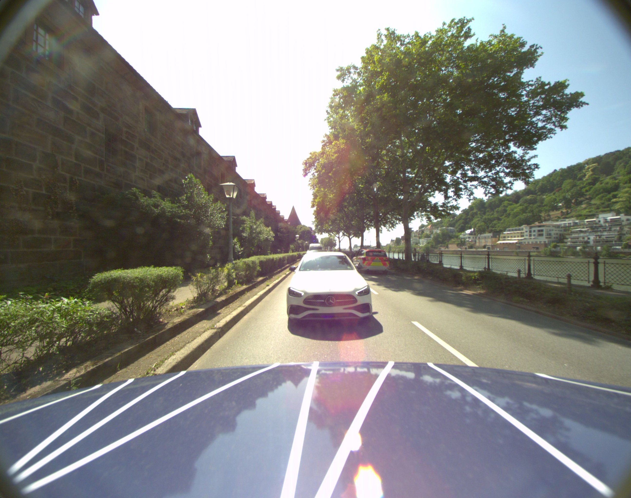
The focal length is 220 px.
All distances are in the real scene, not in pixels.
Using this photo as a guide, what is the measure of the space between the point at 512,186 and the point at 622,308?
1598 centimetres

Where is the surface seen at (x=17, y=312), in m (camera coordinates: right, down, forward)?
(-6.39, 1.31, 4.74)

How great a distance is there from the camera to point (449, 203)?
84.5ft

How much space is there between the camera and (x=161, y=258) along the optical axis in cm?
874

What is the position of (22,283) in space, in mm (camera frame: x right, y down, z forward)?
(-7758, 856, 5840)

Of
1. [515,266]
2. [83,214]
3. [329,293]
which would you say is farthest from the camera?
[515,266]

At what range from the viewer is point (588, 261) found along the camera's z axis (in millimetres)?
8201

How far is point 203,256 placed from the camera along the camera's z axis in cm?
1175

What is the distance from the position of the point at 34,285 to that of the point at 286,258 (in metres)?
12.7

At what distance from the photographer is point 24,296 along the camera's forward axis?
504 centimetres

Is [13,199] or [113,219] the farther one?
[113,219]

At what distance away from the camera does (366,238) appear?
45115 millimetres

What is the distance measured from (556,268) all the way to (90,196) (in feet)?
59.5

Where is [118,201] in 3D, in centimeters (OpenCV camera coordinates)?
(-683, -172, 762)

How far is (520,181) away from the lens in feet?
52.7

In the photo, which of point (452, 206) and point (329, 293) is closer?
point (329, 293)

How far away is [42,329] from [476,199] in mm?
25108

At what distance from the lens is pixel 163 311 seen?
3576 mm

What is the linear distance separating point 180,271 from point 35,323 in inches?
446

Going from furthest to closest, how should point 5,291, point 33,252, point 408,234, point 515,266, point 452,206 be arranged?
point 452,206, point 408,234, point 515,266, point 33,252, point 5,291

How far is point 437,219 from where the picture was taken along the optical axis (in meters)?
29.7

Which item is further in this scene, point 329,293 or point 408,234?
point 408,234

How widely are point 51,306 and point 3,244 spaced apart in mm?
2192
